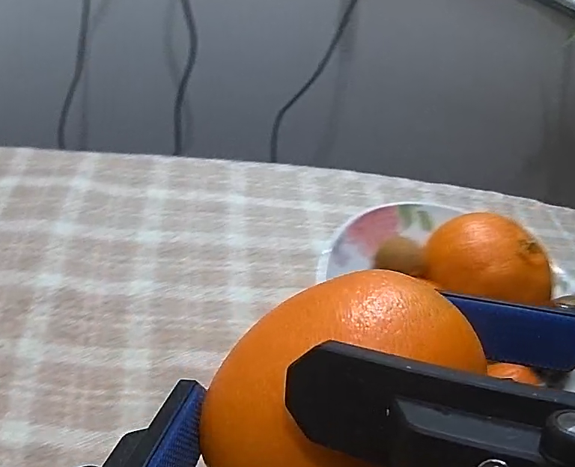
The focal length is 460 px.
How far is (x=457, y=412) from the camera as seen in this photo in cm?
6.0

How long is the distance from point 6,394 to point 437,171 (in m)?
0.545

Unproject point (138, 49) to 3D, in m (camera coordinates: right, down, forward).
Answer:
(-0.151, -0.183, 0.418)

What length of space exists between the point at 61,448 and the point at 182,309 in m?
0.087

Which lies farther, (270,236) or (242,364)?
(270,236)

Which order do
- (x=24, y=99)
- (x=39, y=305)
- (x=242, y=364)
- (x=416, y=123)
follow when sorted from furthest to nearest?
(x=416, y=123), (x=24, y=99), (x=39, y=305), (x=242, y=364)

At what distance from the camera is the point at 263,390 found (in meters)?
0.090

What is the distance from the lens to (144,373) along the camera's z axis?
0.181 metres

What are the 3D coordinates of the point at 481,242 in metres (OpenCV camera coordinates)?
(0.091, 0.004, 0.204)

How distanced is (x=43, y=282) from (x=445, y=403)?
7.84 inches

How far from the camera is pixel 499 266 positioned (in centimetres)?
19.5

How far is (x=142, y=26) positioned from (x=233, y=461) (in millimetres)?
421

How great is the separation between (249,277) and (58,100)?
342 millimetres

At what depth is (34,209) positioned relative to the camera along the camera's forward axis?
234mm

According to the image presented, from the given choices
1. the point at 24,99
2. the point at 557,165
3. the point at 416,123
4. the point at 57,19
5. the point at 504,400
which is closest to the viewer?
the point at 504,400

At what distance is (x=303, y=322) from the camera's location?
10.0 cm

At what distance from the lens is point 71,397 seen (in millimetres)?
164

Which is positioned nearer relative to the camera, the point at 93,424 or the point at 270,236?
the point at 93,424

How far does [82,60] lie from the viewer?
1.348 feet

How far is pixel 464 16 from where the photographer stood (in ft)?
1.419

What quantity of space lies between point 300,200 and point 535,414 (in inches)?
9.79

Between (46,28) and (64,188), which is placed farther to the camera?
(46,28)

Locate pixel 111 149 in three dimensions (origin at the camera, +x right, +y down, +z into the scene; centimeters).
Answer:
(-19.9, -9.5, 48.5)
